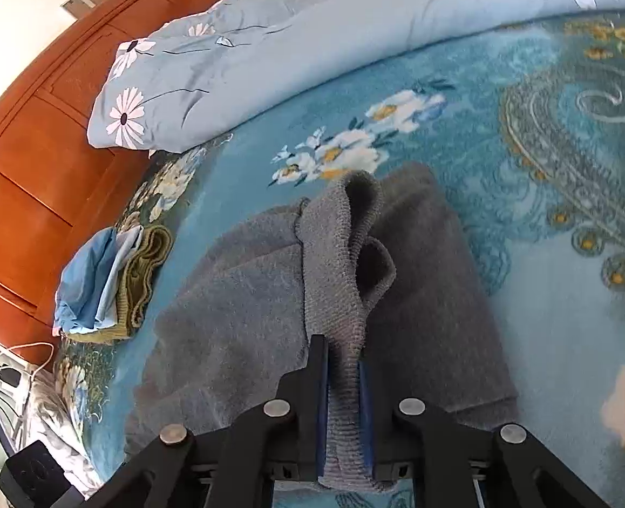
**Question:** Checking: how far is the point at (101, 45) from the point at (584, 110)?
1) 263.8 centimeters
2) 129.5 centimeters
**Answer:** 2

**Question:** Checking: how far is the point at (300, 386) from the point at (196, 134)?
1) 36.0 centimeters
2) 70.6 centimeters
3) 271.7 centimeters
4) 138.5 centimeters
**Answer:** 2

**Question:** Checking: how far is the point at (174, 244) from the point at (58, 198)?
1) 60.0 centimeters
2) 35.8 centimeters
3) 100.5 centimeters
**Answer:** 1

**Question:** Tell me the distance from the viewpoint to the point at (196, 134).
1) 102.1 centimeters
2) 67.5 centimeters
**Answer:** 2

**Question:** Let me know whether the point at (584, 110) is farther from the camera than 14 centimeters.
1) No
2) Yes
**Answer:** 2

